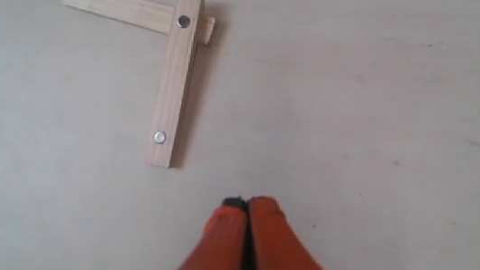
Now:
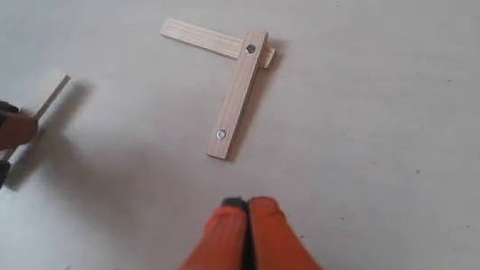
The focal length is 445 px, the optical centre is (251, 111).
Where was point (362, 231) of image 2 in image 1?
[337, 238]
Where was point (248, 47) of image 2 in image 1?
[181, 19]
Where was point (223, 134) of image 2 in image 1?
[162, 137]
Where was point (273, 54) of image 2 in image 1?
[214, 25]
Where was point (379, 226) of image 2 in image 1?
[356, 230]
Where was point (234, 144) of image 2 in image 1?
[177, 145]
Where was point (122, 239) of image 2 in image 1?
out of view
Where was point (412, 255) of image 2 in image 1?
[394, 260]
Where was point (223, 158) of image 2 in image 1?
[166, 166]
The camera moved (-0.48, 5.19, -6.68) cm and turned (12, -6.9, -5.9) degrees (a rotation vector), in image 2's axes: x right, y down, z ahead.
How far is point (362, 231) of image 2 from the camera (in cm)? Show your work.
Same point in image 1: (337, 238)
Lens distortion: small
With the camera's turn undone = (337, 238) rotated by (-12, 6.9, 5.9) degrees = (384, 365)
Disparity in y = 365 - 231 = 134 px
Pixels from centre = 365 - 111 = 254 px
Depth = (focal length · move down - pixels from centre · move ahead) / disparity = (445 · 5.19 - 254 · (-6.68)) / 134 = (2309.55 - (-1696.72)) / 134 = 4006.27 / 134 = 29.9 cm
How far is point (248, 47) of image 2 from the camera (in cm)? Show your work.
Same point in image 1: (181, 19)
Lens distortion: small
With the camera's turn undone = (181, 19) rotated by (-12, 6.9, 5.9) degrees = (241, 110)
Disparity in y = 110 - 47 = 63 px
Pixels from centre = 110 - 111 = -1 px
Depth = (focal length · move down - pixels from centre · move ahead) / disparity = (445 · 5.19 - (-1) · (-6.68)) / 63 = (2309.55 - 6.68) / 63 = 2302.87 / 63 = 36.6 cm
